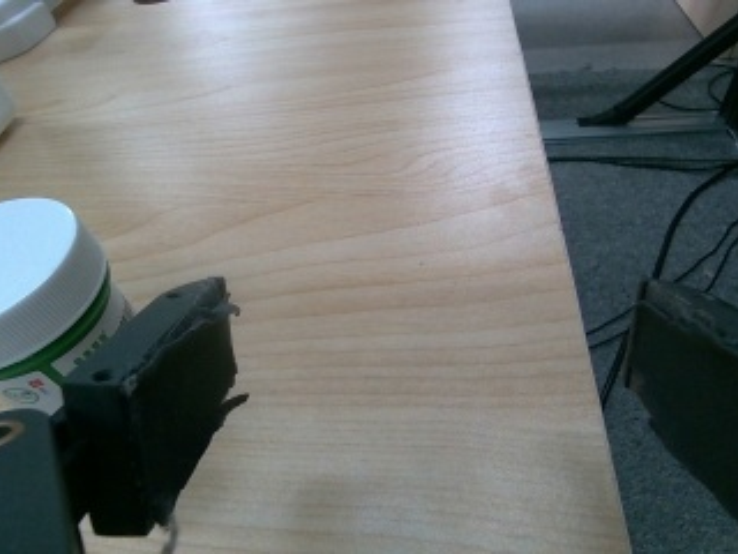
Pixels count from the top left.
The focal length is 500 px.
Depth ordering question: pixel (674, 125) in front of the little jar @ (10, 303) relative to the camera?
No.

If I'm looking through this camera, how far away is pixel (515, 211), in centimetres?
Around 16.8 cm.

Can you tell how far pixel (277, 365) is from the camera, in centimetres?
Around 14.1 cm.

